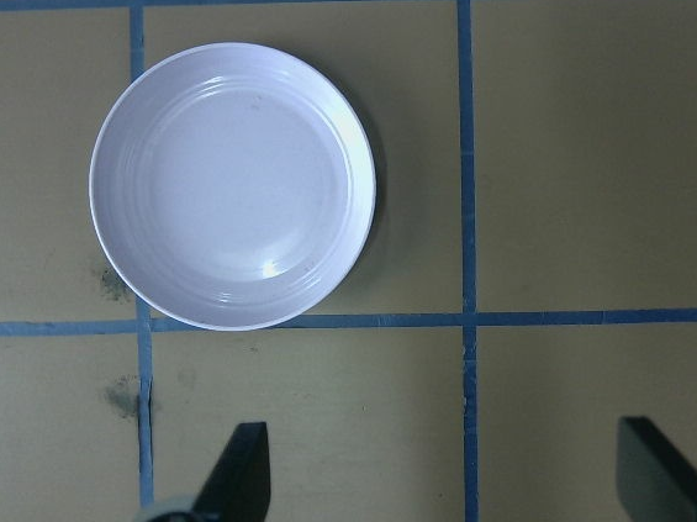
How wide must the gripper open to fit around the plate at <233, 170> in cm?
19.7 cm.

